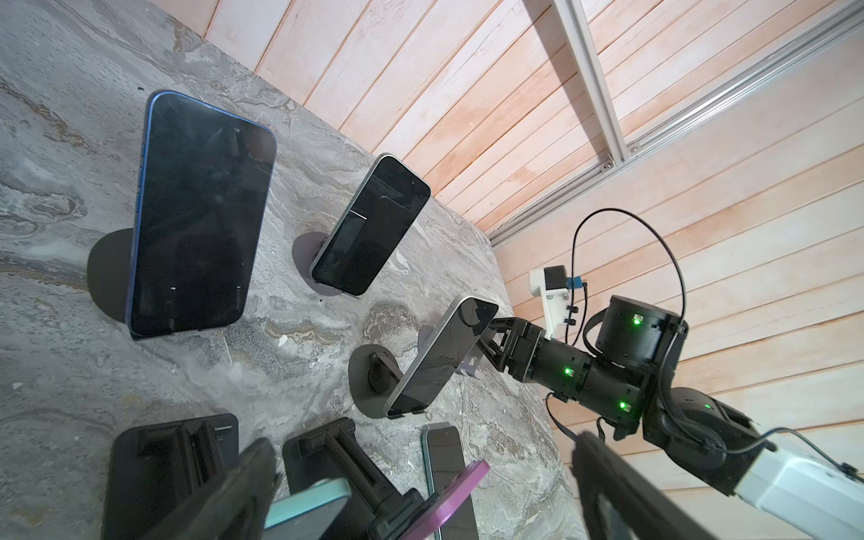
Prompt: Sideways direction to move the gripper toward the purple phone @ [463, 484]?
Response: right

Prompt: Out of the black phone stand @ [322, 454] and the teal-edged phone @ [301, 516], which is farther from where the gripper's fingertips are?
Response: the black phone stand

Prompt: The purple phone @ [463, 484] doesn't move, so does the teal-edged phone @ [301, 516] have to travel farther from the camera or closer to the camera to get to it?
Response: farther

